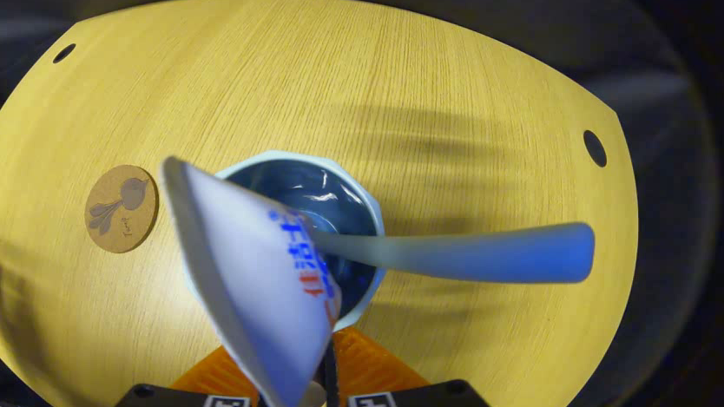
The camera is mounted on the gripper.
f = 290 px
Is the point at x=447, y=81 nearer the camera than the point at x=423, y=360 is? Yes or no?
no

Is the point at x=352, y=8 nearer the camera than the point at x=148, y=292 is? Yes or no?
no

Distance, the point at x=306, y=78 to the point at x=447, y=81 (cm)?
about 13.5 centimetres

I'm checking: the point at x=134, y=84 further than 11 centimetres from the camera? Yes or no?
yes

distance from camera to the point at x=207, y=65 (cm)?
about 21.5 centimetres

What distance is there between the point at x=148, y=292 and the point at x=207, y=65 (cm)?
about 24.7 centimetres

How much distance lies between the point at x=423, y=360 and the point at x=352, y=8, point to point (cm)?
about 40.8 centimetres

